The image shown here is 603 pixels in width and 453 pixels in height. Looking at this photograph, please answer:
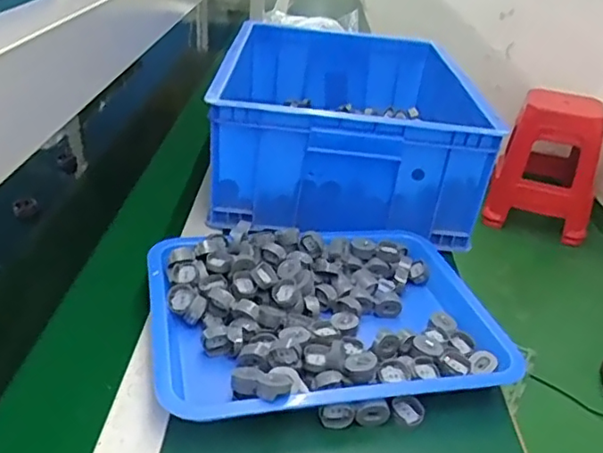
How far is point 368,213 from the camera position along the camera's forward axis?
2.352 feet

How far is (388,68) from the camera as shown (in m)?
1.04

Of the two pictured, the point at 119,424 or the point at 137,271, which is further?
the point at 137,271

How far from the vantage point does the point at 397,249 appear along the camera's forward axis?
0.68 metres

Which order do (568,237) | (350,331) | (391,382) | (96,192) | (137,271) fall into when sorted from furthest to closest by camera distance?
1. (568,237)
2. (96,192)
3. (137,271)
4. (350,331)
5. (391,382)

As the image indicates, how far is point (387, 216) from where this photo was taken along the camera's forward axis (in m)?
0.71

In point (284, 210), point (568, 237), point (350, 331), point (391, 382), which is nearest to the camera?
point (391, 382)

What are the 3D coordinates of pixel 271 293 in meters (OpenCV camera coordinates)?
(-0.030, 0.067, 0.582)

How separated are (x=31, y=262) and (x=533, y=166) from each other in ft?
5.99

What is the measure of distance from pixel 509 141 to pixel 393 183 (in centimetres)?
159.6

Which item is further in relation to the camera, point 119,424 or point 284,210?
point 284,210

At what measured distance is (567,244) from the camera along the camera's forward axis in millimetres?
2193

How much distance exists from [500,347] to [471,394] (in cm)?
7.0

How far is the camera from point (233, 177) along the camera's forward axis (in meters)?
0.70

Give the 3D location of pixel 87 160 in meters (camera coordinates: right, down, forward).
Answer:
(-0.522, -0.162, 1.426)

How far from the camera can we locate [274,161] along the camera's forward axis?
2.271ft

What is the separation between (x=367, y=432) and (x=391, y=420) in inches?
0.89

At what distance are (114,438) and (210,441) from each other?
73mm

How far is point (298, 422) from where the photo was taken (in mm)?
480

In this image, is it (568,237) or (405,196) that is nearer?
(405,196)

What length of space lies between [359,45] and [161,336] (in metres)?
0.70

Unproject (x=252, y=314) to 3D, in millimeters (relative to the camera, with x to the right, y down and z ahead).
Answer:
(-46, 83, 554)

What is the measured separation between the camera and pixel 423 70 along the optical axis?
1.03 metres
